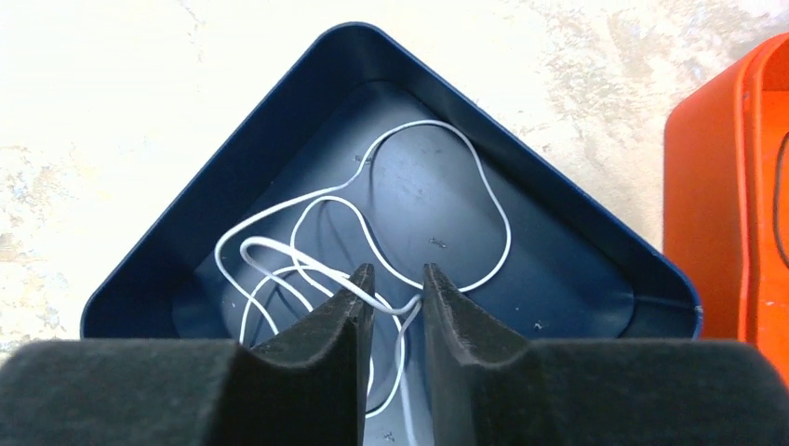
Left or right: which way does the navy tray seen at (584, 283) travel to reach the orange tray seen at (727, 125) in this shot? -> right
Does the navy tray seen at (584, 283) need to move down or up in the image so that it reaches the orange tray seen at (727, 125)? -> up
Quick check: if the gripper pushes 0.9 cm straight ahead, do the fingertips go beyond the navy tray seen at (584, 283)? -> no
